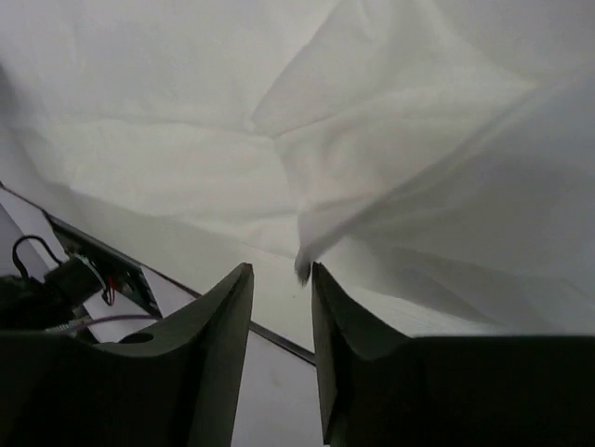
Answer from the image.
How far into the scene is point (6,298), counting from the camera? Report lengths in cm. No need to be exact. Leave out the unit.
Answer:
43
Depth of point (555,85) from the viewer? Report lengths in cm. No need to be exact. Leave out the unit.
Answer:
11
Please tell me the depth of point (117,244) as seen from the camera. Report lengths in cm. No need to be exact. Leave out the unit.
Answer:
45
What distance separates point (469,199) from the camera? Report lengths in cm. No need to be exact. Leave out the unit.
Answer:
15
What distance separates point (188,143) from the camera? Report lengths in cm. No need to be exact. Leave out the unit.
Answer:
23
